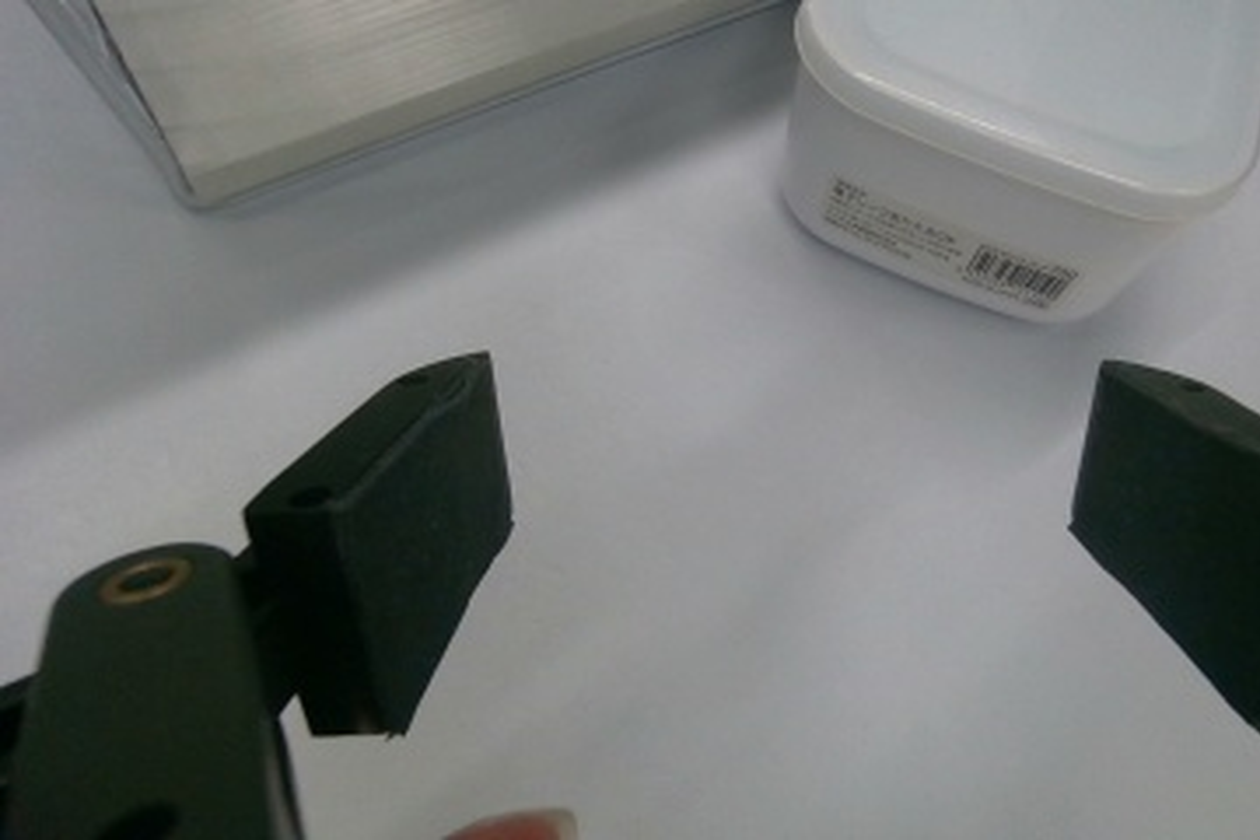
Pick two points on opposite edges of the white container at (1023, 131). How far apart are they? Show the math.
True size ≈ 10.9 cm
Edges: (789, 161), (1254, 161)
Size in pixels = 1254 - 789 = 465 px
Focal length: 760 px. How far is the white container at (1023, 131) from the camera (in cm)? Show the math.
Distance from the camera = focal length · true size / size in pixels = 760 · 10.9 / 465 = 17.8 cm
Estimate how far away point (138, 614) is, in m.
0.063
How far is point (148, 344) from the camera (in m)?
0.188
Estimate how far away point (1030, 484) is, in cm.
20.1
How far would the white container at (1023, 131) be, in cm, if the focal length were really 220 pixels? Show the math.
Distance from the camera = focal length · true size / size in pixels = 220 · 10.9 / 465 = 5.2 cm
